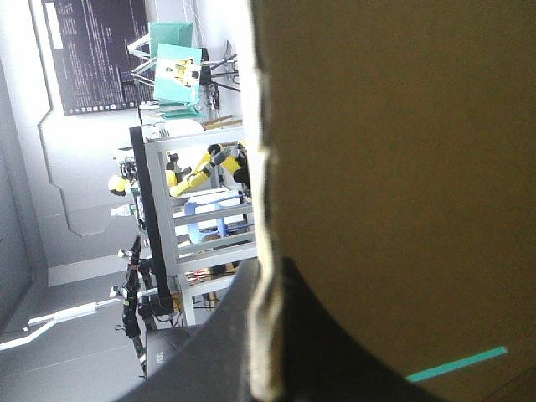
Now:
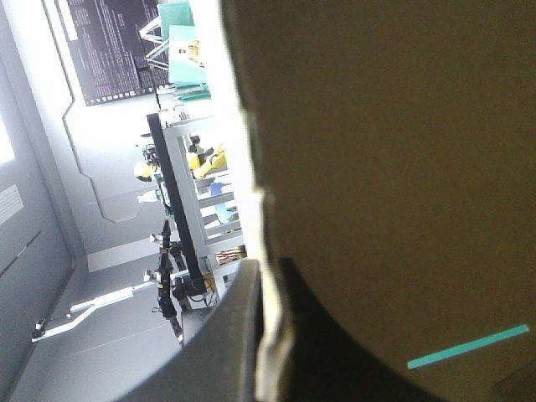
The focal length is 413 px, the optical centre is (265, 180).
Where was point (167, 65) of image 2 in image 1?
[152, 82]
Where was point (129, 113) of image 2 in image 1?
[108, 126]
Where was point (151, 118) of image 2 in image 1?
[133, 131]
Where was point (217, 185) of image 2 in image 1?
[191, 205]
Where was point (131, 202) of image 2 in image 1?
[102, 216]
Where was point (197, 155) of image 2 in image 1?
[174, 173]
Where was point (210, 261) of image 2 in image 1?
[180, 281]
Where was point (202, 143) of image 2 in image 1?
[180, 161]
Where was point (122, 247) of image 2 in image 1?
[87, 262]
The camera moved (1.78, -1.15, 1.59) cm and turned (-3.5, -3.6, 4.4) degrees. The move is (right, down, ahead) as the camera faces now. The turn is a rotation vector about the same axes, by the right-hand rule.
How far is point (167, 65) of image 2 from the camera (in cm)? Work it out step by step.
Match in image 1: (152, 82)
Lens distortion: small
With the camera's turn undone = (152, 82) rotated by (3.5, 3.6, -4.4) degrees = (170, 65)
Shift in x = 170 − 167 = 3 px, too small to triangulate
Estimated depth ≈ 289.9 cm
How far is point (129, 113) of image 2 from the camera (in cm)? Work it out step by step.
Match in image 1: (108, 126)
Lens distortion: small
With the camera's turn undone = (108, 126) rotated by (3.5, 3.6, -4.4) degrees = (131, 113)
Shift in x = 131 − 129 = 2 px, too small to triangulate
Estimated depth ≈ 455.6 cm
